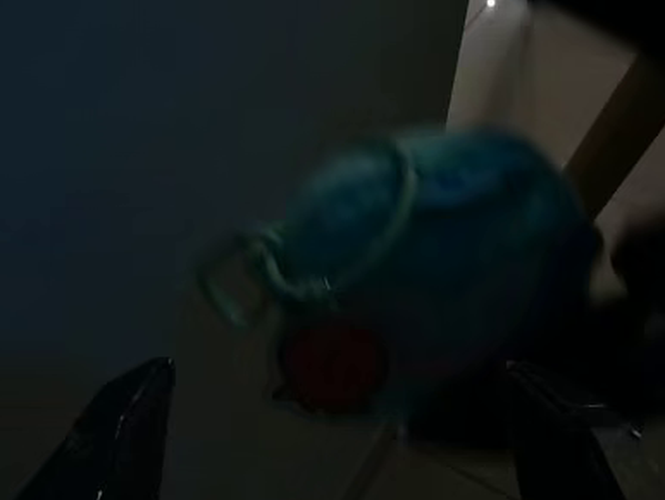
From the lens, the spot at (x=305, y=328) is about 14.5 centimetres away.
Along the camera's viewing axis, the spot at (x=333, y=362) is 14.9 centimetres out.
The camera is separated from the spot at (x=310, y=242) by 14.5 centimetres.
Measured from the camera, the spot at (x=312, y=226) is 14.5 centimetres away.
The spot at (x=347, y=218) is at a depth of 14.2 centimetres.
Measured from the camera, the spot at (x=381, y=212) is 14.0 centimetres away.
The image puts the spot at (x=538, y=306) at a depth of 15.1 centimetres.
